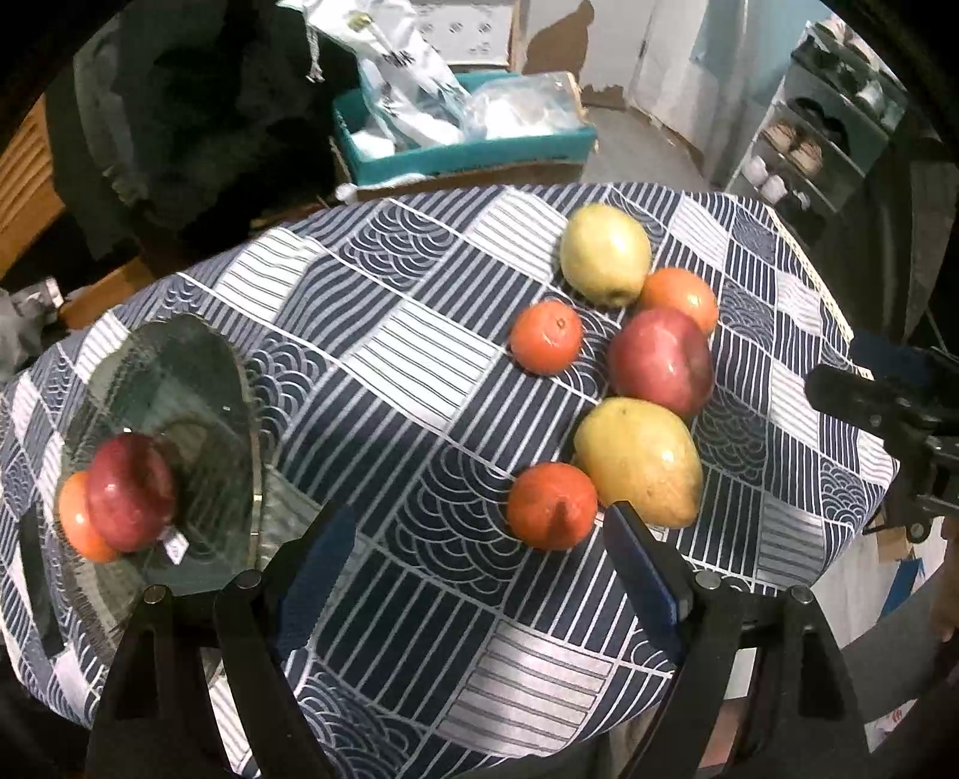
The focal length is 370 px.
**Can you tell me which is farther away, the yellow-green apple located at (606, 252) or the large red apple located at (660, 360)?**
The yellow-green apple

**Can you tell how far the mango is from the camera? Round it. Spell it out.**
Sixteen centimetres

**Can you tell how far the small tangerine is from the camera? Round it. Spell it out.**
Twenty centimetres

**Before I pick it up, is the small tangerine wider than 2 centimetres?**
Yes

